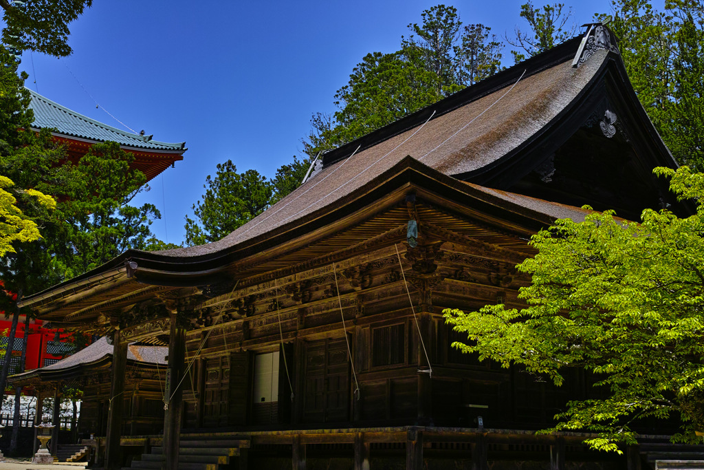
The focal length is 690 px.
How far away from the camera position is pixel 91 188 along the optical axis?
2800 cm

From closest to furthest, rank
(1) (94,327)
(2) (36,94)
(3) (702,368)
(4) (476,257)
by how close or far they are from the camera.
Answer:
(3) (702,368), (4) (476,257), (1) (94,327), (2) (36,94)

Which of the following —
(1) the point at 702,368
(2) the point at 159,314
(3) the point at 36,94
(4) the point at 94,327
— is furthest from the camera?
(3) the point at 36,94

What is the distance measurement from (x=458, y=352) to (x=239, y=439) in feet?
14.7

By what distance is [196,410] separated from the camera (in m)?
15.1

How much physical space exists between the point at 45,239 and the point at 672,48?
22834 millimetres

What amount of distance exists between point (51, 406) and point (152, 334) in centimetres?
2180

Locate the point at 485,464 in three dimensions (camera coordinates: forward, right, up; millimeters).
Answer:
(9516, 1842, -3164)

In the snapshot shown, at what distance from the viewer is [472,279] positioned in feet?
35.0

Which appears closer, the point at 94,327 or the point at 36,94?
the point at 94,327

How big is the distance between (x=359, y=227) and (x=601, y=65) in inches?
301

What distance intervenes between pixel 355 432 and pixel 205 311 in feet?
18.1

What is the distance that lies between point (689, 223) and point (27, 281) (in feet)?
69.3

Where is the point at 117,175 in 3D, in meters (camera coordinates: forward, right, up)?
(28.39, -9.65, 2.43)

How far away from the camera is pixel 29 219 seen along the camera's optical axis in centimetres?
1995

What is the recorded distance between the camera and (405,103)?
1262 inches

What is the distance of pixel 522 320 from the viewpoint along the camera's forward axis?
11.3 metres

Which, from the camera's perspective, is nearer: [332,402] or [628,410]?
[628,410]

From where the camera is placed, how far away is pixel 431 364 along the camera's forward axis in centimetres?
974

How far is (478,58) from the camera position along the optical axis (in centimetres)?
3953

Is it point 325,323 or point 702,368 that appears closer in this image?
point 702,368

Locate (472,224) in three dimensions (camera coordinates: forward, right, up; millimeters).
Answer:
(9078, 1586, 136)

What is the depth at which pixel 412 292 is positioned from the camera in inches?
398
